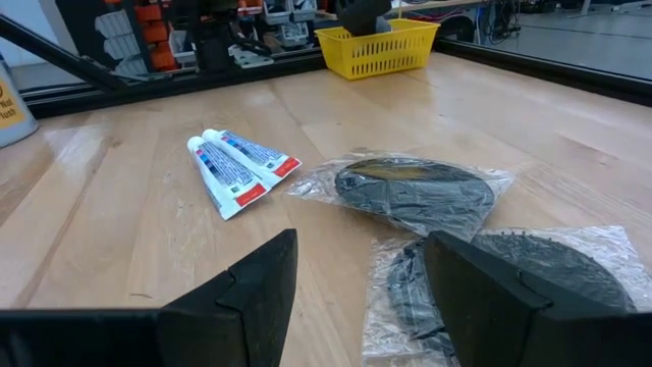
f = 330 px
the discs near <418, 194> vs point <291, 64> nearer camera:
the discs near <418, 194>
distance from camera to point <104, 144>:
0.332 metres
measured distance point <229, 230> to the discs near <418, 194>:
0.116 metres
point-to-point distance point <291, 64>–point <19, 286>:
0.421 metres
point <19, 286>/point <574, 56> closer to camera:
point <19, 286>
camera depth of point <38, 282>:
0.176 metres
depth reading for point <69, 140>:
0.350 metres
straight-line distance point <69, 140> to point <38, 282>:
0.233 metres
